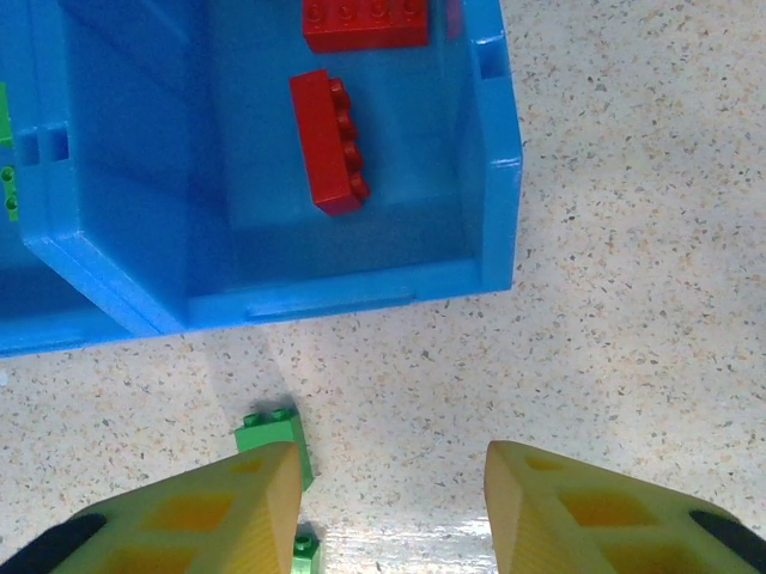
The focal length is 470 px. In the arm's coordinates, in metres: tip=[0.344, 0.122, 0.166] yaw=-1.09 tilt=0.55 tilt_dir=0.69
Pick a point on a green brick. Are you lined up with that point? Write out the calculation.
Green brick: pixel (280, 425)
Where the gripper would land: (426, 379)
Error right in the picture ≈ -0.073 m
Error up in the picture ≈ -0.022 m
Picture right, in the arm's axes = (cos(yaw), sin(yaw)) = (cos(-1.09), sin(-1.09)) = (0.462, -0.887)
Picture up, in the arm's axes = (-sin(yaw), cos(yaw)) = (0.887, 0.462)
Move = error right · picture right + error up · picture up = -0.073 · (0.462, -0.887) + (-0.022) · (0.887, 0.462) = (-0.053, 0.055) m
Goal = tip + move = (0.344, 0.122) + (-0.053, 0.055) = (0.291, 0.177) m
Length of the move = √((-0.053)² + 0.055²) = 0.076 m
Lined up (within 0.02 m)? 0.076 ≥ 0.02, so no
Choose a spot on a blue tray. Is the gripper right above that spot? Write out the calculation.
Blue tray: pixel (165, 197)
Where the gripper would land: (426, 379)
Error right in the picture ≈ -0.112 m
Error up in the picture ≈ 0.086 m
Picture right, in the arm's axes = (cos(yaw), sin(yaw)) = (cos(-1.09), sin(-1.09)) = (0.462, -0.887)
Picture up, in the arm's axes = (-sin(yaw), cos(yaw)) = (0.887, 0.462)
Move = error right · picture right + error up · picture up = -0.112 · (0.462, -0.887) + 0.086 · (0.887, 0.462) = (0.025, 0.139) m
Goal = tip + move = (0.344, 0.122) + (0.025, 0.139) = (0.369, 0.261) m
Length of the move = √(0.025² + 0.139²) = 0.141 m
Lined up (within 0.02 m)? 0.141 ≥ 0.02, so no
